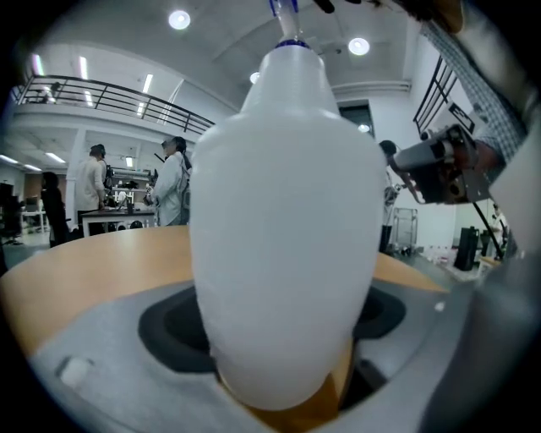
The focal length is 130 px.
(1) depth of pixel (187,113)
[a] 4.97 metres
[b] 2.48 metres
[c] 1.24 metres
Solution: [b] 2.48 metres
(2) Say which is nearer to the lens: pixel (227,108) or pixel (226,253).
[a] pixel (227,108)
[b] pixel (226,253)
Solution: [b] pixel (226,253)
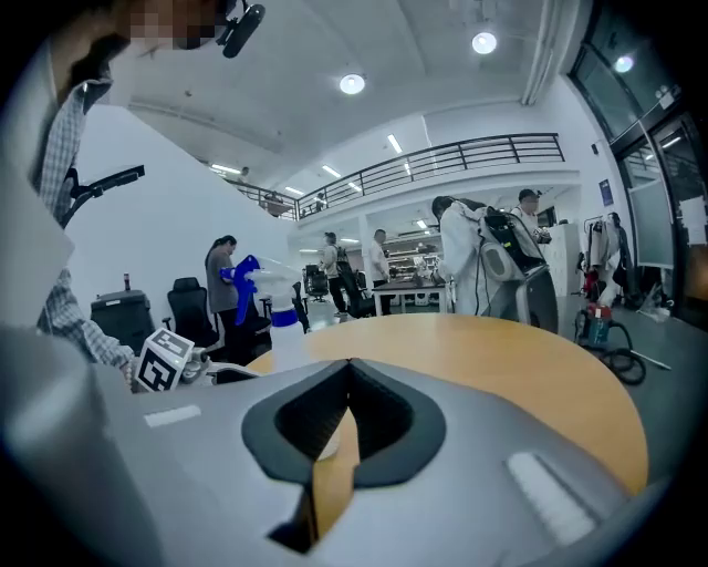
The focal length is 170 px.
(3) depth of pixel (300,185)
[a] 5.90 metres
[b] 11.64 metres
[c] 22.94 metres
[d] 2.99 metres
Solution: [a] 5.90 metres
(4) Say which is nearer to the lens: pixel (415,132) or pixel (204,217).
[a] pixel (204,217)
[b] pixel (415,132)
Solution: [a] pixel (204,217)
